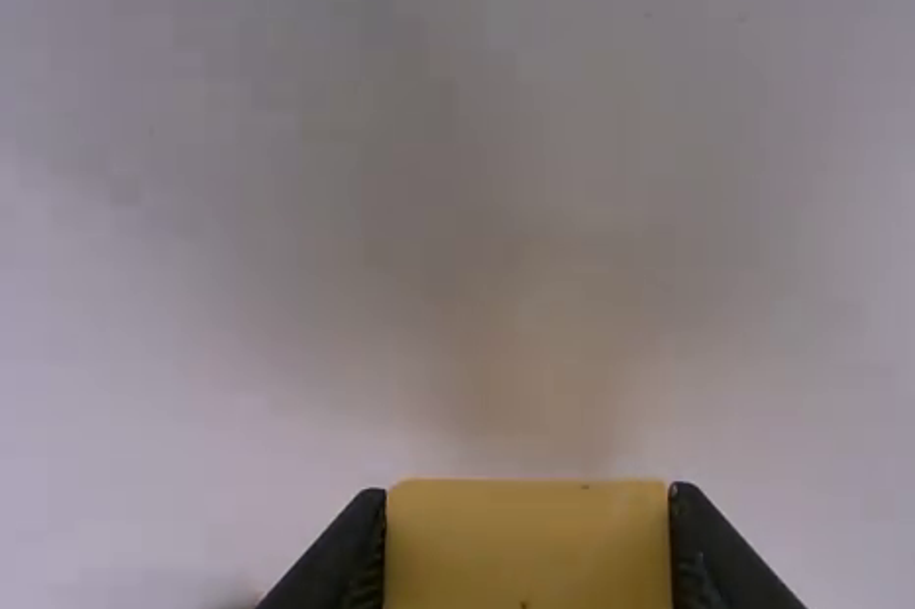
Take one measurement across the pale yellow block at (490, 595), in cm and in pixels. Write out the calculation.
True size ≈ 3.0 cm
Opposite edges: (385, 595), (668, 595)
Apparent size = 668 - 385 = 283 px
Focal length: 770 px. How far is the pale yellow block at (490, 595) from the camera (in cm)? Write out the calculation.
Depth = focal length × true size / apparent size = 770 × 3.0 / 283 = 8.2 cm
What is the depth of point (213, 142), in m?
0.097
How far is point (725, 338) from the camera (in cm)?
11.5
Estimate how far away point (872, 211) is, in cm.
10.0
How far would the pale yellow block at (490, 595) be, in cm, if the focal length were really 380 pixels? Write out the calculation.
Depth = focal length × true size / apparent size = 380 × 3.0 / 283 = 4.0 cm
